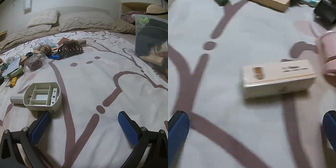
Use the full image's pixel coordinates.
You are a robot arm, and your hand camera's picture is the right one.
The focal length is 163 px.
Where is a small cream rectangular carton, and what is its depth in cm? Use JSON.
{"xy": [277, 78], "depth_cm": 11.5}
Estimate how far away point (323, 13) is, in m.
0.181
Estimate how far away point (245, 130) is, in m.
0.108
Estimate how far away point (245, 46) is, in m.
0.158
